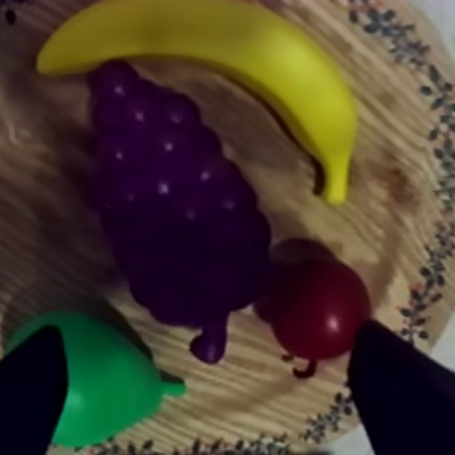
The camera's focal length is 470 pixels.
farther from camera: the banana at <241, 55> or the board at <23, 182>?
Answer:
board
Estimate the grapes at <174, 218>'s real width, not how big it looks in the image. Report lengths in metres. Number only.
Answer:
0.061
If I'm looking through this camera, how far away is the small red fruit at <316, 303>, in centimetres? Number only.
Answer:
20.5
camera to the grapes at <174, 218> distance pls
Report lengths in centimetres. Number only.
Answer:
18.1
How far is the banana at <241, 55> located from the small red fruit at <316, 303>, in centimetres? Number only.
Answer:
11.3
